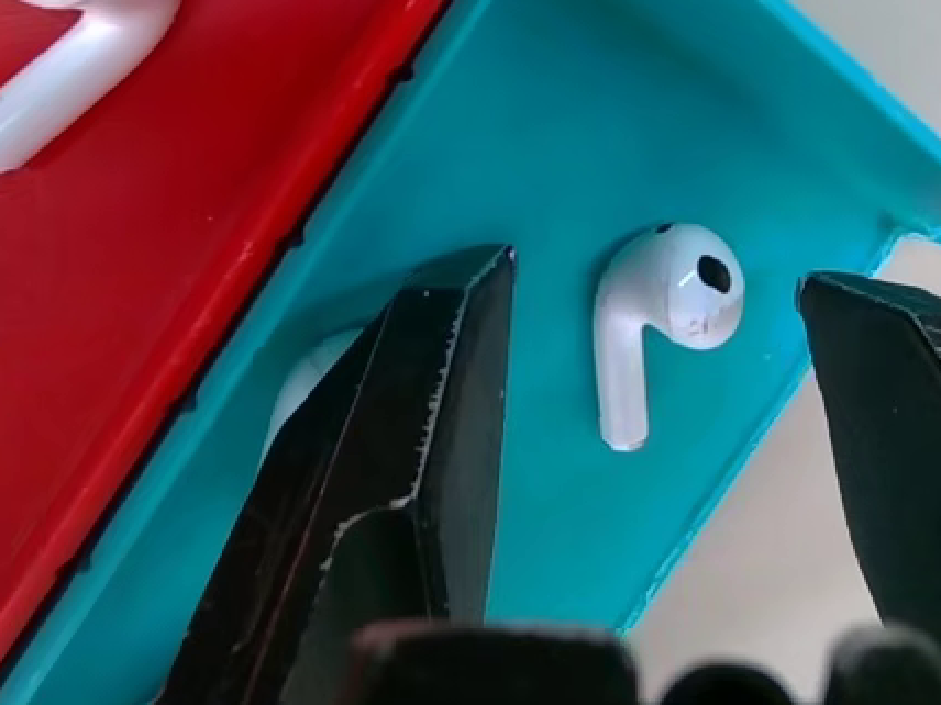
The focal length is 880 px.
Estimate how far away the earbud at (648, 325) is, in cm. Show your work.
Physical size ≈ 2.6 cm
Endpoints: (597, 388), (720, 239)
Size in the image = √((720 − 597)² + (388 − 239)²) = 193 px
Depth = focal length × physical size ÷ size in the image = 880 × 2.6 ÷ 193 = 11.9 cm
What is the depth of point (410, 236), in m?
0.101
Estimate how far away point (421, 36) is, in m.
0.081
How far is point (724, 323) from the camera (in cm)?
10.9
